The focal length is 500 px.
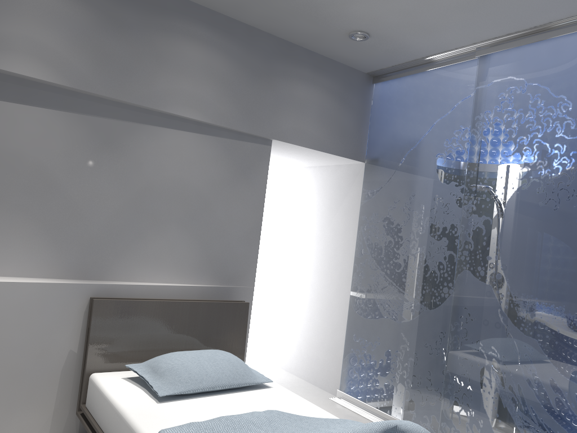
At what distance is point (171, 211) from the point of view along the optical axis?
330 cm

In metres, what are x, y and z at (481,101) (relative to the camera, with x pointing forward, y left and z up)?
(3.36, -1.30, 0.77)

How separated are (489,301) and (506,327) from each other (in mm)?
189

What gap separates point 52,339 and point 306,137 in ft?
7.33

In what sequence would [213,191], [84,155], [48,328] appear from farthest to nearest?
[213,191]
[84,155]
[48,328]

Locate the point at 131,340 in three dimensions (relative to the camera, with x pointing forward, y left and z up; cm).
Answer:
(294, 92, -73)

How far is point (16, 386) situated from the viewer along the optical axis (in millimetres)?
2650

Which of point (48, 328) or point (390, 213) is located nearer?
point (48, 328)

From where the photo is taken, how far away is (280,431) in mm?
2183

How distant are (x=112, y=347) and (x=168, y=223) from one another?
2.79ft

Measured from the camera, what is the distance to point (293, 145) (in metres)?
3.86

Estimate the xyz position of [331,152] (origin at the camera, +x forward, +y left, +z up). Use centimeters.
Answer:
(404, -34, 52)

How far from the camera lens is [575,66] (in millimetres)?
2880

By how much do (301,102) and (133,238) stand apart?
1629 millimetres

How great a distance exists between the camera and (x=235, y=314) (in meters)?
3.35

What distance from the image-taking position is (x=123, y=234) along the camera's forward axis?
3120 mm

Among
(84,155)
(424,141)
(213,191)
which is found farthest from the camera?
(424,141)

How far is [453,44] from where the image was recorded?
11.3ft

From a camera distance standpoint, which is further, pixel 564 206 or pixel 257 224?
pixel 257 224

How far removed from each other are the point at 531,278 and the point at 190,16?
2677 mm

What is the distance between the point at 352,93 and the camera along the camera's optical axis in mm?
4155

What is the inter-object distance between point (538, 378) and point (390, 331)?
3.82ft
